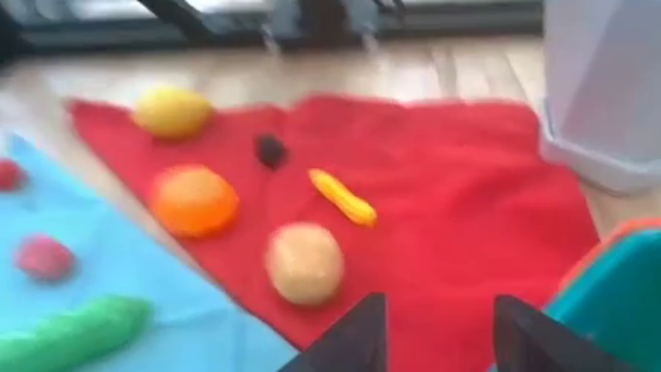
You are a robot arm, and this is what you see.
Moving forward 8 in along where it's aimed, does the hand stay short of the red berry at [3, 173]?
yep

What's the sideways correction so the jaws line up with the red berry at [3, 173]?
0.310 m to the left

